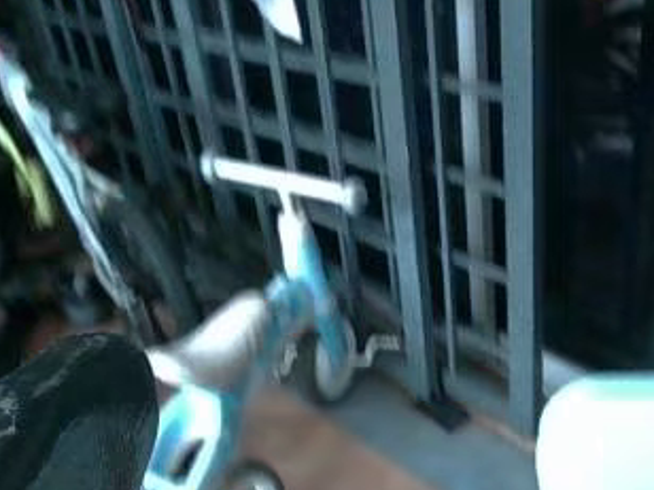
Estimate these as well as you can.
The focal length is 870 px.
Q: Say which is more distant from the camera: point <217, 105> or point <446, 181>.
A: point <217, 105>
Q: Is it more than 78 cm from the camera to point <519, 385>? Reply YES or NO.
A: YES
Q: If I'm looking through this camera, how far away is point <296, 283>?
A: approximately 135 cm
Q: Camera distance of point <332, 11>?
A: approximately 132 cm
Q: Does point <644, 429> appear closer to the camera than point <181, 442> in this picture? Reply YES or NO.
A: YES
